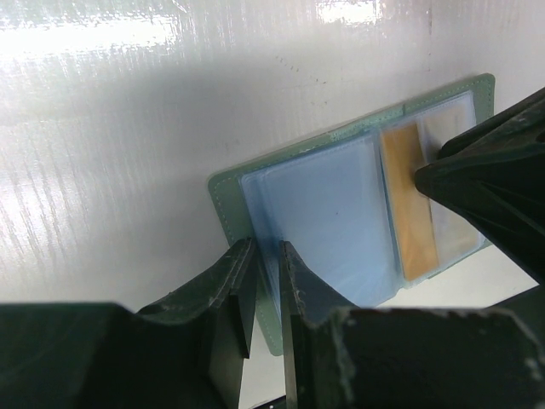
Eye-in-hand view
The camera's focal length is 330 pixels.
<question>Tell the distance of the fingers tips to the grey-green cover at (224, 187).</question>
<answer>29 millimeters</answer>
